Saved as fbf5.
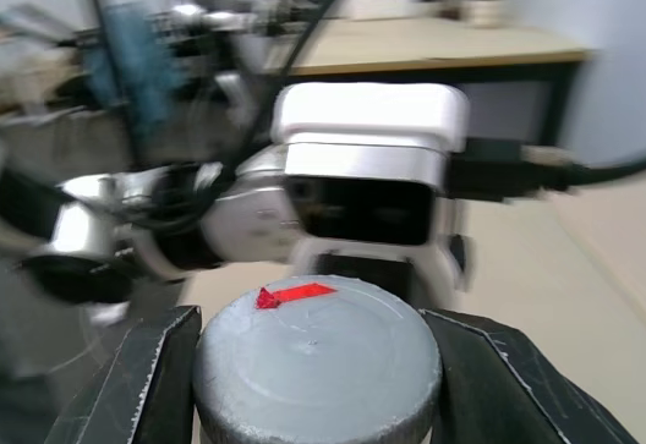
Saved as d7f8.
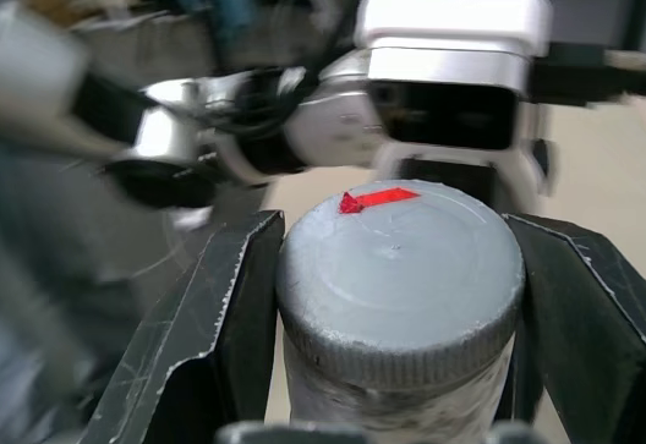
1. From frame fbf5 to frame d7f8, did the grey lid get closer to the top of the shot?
Yes
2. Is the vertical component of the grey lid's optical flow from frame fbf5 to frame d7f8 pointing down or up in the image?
Up
